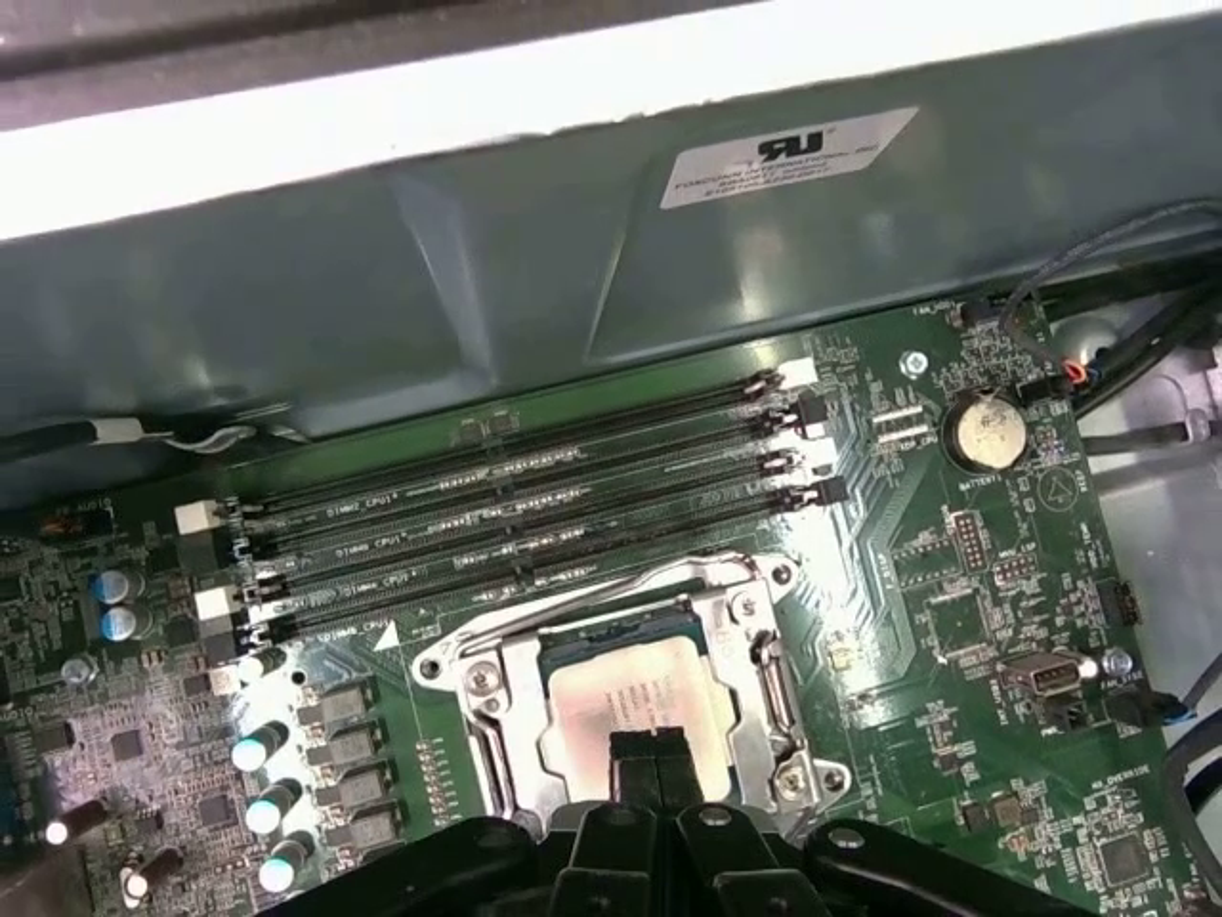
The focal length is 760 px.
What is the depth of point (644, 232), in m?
0.108
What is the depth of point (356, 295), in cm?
10.8
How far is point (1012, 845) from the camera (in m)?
0.203
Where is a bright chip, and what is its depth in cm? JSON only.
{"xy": [652, 686], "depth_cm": 18.9}
